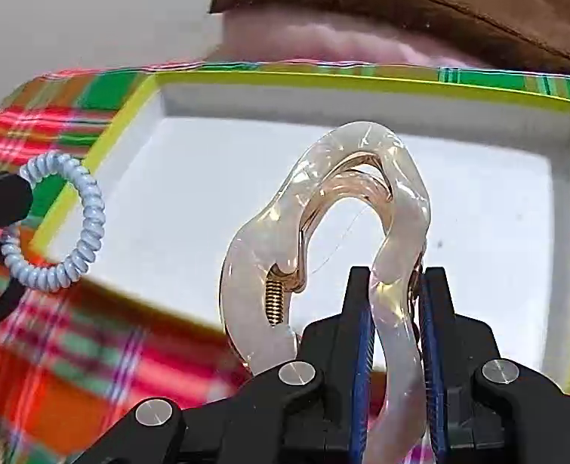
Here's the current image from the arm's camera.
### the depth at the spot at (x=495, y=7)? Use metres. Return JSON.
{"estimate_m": 0.320}

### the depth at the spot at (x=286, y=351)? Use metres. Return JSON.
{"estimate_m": 0.099}

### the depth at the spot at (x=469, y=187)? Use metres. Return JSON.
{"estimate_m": 0.224}

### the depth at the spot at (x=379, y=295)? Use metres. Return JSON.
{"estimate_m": 0.102}

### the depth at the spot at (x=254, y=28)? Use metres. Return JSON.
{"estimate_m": 0.417}

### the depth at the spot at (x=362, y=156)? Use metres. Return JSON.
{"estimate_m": 0.115}

